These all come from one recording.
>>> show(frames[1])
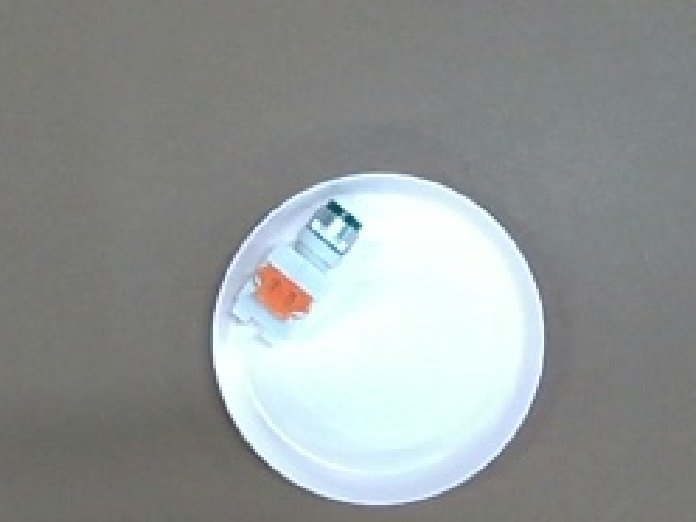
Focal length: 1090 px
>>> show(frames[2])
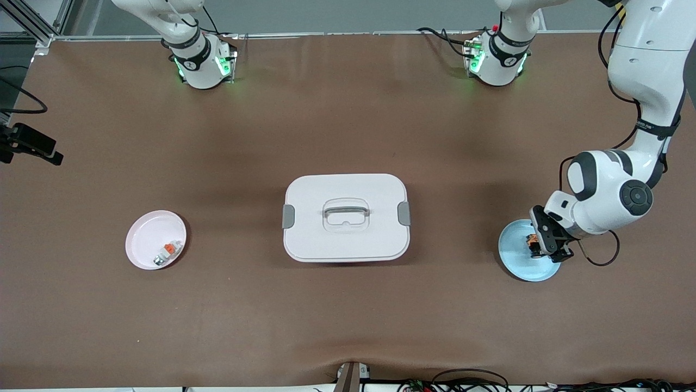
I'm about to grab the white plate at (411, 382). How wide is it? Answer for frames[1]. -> 186 millimeters or so.
